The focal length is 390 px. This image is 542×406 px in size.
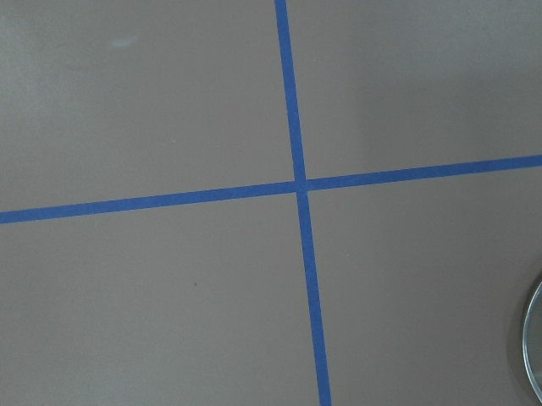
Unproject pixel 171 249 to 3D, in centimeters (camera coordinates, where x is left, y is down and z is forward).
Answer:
(8.6, 3.9, 34.1)

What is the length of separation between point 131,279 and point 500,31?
1.298 feet

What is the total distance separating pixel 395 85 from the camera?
0.35m

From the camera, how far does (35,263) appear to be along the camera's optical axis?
0.34 meters

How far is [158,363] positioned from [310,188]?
0.20 metres

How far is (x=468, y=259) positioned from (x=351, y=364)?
5.45 inches

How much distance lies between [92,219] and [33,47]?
0.531ft

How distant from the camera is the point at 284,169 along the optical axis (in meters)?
0.35

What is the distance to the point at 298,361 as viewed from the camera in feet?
1.11

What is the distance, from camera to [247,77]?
1.142ft

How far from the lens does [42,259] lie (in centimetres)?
33.9

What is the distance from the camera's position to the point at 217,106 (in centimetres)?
34.7

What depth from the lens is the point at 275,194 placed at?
345 mm

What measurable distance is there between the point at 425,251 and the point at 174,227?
220mm

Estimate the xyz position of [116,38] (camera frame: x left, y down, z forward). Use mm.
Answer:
(137, -147, 347)

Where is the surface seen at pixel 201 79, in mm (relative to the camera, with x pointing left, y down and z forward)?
(61, -110, 347)

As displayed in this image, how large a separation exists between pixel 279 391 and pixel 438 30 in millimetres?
349

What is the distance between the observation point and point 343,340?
13.43 inches
